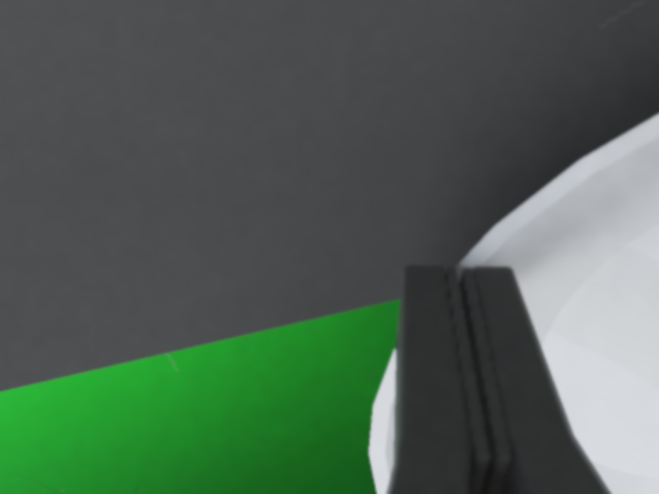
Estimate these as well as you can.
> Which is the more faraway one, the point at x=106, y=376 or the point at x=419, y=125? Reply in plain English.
My answer is the point at x=106, y=376.
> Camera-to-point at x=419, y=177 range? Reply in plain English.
Maybe 120 mm.
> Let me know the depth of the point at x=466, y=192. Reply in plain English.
The point at x=466, y=192 sits about 123 mm away.
